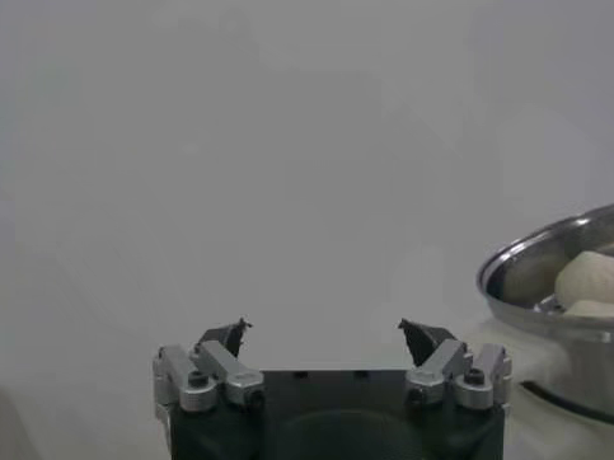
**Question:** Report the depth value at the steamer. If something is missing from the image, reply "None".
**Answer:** around 441 mm

